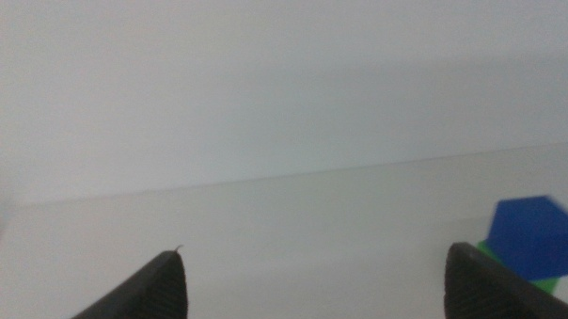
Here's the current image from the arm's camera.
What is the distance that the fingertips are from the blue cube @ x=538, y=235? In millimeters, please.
290 mm
